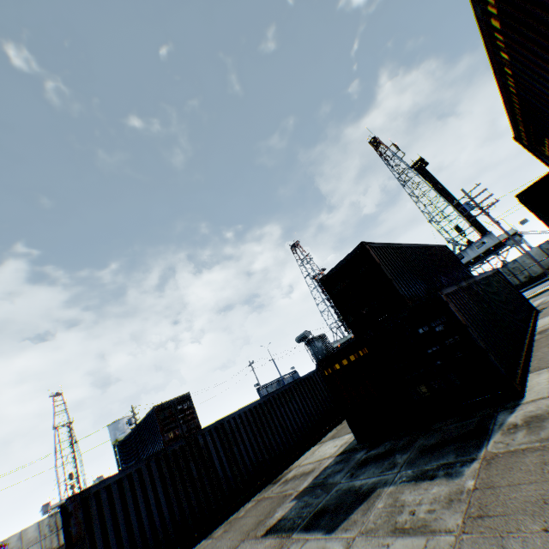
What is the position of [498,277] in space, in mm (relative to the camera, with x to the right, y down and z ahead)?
(12060, 161, 14758)

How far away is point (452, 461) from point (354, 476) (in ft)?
9.18

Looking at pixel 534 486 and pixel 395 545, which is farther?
pixel 395 545

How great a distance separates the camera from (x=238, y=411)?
1203 cm

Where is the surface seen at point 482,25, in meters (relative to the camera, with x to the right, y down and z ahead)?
(3.30, -3.95, 4.36)

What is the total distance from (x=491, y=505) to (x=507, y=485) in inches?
17.6

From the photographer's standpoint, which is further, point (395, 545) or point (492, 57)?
point (492, 57)

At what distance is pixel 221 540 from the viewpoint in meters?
7.90

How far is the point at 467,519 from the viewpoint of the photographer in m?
3.82

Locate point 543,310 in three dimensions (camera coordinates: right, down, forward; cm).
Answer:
(1430, 189, 1460)

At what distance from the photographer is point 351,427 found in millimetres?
9711

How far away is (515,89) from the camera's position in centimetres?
554

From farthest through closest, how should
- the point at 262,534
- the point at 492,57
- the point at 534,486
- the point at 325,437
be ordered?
the point at 325,437
the point at 262,534
the point at 492,57
the point at 534,486

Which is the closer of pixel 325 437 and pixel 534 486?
pixel 534 486

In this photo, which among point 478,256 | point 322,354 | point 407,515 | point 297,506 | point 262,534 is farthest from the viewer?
point 478,256

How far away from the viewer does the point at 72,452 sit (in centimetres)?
7800

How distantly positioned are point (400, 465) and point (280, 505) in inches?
156

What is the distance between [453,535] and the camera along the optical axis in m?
3.68

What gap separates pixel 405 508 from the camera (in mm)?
4797

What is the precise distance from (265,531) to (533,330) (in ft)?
41.7

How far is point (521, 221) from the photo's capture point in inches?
1383

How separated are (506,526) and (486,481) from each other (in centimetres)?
108

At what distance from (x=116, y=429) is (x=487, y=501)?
5825 centimetres
